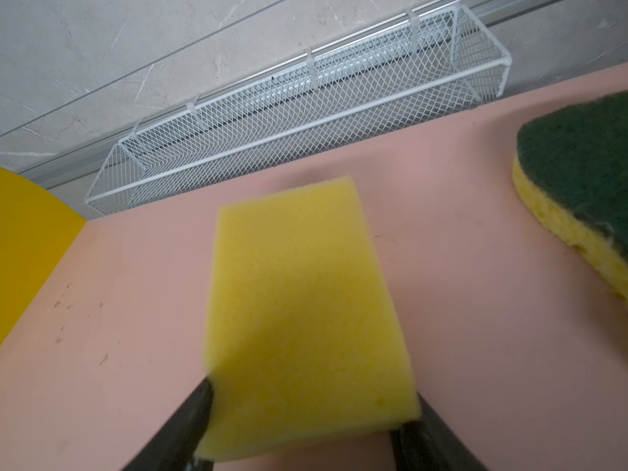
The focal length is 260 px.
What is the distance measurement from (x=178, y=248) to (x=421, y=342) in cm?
16.5

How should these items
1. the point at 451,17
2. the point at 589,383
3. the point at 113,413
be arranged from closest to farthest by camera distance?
the point at 589,383 < the point at 113,413 < the point at 451,17

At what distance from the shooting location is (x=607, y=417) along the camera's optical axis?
8.0 cm

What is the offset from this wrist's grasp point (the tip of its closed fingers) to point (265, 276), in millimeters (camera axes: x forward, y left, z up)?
(5, 17, 36)

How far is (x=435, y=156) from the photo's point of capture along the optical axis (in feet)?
0.536

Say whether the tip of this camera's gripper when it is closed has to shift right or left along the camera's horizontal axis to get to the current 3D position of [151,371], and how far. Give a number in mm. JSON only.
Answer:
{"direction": "left", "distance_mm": 83}

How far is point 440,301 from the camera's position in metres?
0.114

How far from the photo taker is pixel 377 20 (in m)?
0.264

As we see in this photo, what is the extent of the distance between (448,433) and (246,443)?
0.053 meters

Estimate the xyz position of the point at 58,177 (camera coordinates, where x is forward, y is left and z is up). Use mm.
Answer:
(387, 385, 81)

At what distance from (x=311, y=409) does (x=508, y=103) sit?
200 millimetres

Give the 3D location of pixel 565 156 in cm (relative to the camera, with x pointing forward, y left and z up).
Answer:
(11.0, -10.3, 3.0)

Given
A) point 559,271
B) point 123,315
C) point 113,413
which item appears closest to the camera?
point 559,271

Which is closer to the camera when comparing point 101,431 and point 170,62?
point 101,431

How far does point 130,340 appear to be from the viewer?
15.2cm

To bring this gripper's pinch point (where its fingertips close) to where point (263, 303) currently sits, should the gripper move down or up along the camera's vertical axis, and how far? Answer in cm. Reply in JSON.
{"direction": "up", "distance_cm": 2.8}

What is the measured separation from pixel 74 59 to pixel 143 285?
0.282 metres

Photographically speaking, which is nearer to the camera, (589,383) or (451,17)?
(589,383)

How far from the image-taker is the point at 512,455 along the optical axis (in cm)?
8.1

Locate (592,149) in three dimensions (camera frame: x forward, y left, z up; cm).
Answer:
(10.6, -11.0, 3.2)

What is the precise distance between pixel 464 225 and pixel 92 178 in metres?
0.482

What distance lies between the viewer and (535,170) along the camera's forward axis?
0.115 m

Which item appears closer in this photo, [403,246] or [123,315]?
[403,246]

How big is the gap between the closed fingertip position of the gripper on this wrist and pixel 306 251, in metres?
0.046

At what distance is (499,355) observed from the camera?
0.317 ft

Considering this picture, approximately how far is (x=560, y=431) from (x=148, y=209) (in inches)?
10.96

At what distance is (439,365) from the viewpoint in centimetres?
10.0
